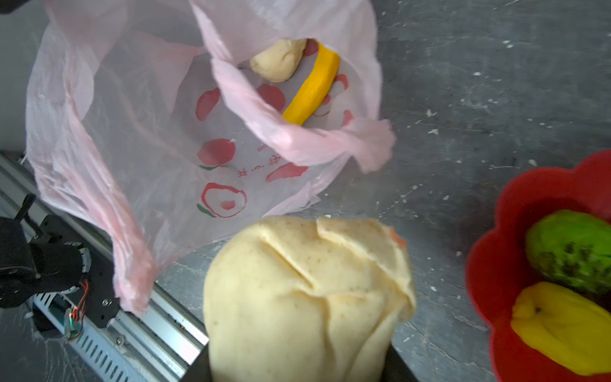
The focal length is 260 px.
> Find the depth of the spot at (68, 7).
17.1 cm
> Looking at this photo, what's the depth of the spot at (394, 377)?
7.1 cm
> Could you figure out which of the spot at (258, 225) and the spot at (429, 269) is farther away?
the spot at (429, 269)
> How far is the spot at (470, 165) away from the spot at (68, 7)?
39.5 cm
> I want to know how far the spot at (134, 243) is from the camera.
15.4 cm
